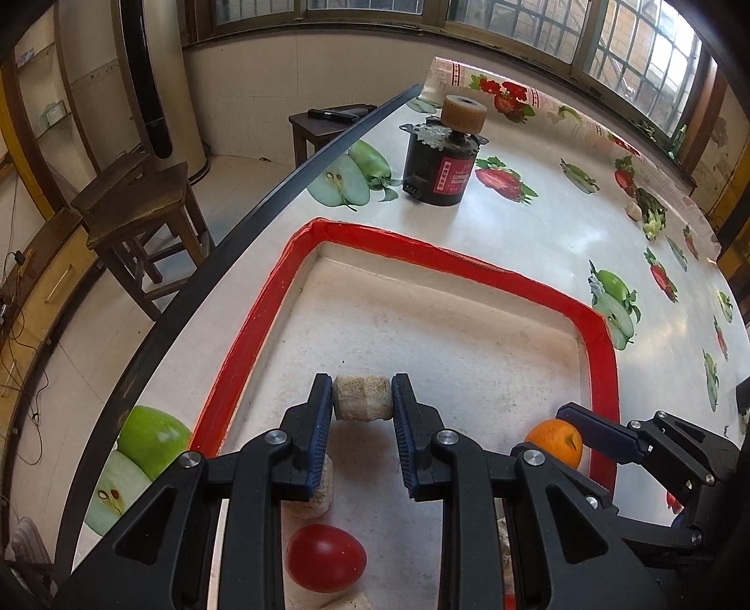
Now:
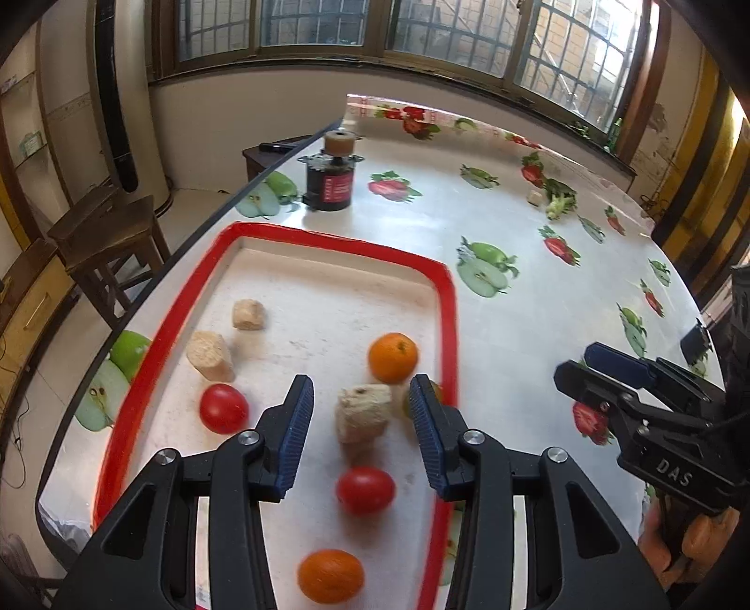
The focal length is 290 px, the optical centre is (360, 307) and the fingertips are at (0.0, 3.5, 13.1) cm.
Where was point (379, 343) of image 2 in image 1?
[540, 436]
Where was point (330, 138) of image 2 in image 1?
[454, 105]
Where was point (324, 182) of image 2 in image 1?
[440, 165]
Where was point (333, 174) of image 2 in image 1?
[452, 156]
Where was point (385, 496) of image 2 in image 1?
out of view
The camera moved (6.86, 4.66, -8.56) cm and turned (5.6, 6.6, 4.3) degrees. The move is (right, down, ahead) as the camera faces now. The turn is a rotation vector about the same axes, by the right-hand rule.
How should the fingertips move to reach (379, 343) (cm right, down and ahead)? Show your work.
Match in image 1: (540, 436)
Lens distortion: too large to triangulate
Estimated depth ≈ 19.0 cm
Right of the camera = (x - centre x) × depth / focal length = (379 - 360) × 19.0 / 290 = 1.2 cm
Down from the camera = (y - centre y) × depth / focal length = (343 - 307) × 19.0 / 290 = 2.4 cm
Offset = (right, down, depth) - fingertips = (1.2, 2.4, 19.0) - (0.0, 3.5, 13.1) = (1.2, -1.1, 5.9) cm
Between the fingers? no
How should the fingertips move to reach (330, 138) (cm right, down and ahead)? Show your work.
Match in image 1: (454, 105)
Lens distortion: too large to triangulate
Estimated depth ≈ 26.6 cm
Right of the camera ≈ -3.1 cm
Down from the camera ≈ -17.8 cm
Offset = (right, down, depth) - fingertips = (-3.1, -17.8, 26.6) - (0.0, 3.5, 13.1) = (-3.1, -21.3, 13.5) cm
Between the fingers? no
